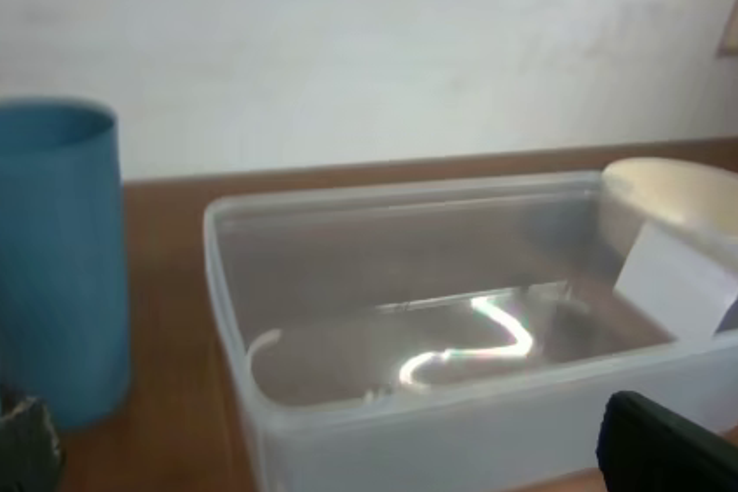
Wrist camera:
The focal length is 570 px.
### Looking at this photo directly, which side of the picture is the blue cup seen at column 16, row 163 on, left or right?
left

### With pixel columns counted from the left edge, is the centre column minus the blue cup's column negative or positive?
positive

